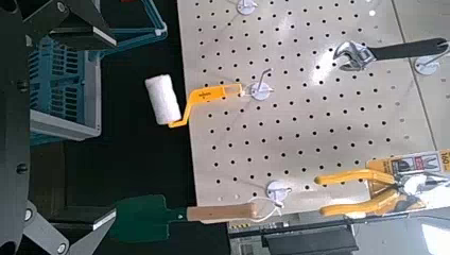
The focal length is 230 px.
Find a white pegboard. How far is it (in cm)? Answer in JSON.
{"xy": [338, 118], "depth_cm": 38.9}
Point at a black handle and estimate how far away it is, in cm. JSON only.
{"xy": [427, 47], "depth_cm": 30.4}
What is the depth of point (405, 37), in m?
0.401
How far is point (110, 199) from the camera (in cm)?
42.1
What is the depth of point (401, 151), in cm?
37.0
